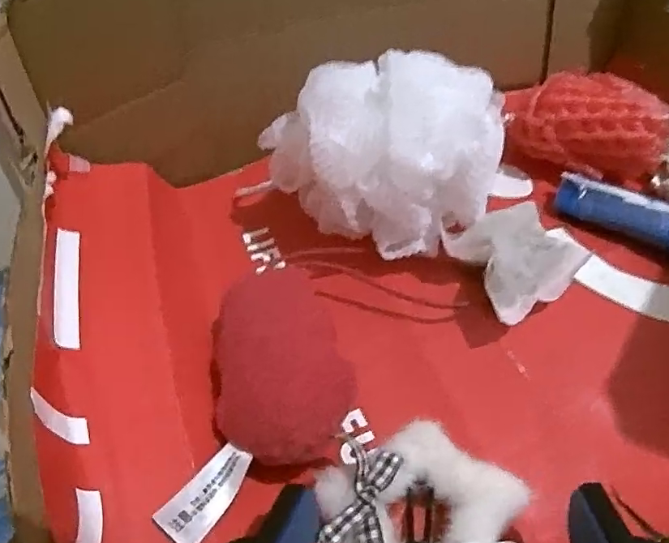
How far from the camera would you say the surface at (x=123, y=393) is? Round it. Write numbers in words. fifteen centimetres
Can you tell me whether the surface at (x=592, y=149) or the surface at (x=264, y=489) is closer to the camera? the surface at (x=264, y=489)
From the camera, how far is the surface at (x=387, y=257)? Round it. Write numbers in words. nineteen centimetres
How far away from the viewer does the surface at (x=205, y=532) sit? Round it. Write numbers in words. twelve centimetres
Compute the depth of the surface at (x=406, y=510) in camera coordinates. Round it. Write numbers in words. twelve centimetres
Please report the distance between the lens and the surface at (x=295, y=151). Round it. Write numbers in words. nineteen centimetres
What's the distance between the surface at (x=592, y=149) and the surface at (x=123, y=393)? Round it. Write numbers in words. twenty-two centimetres
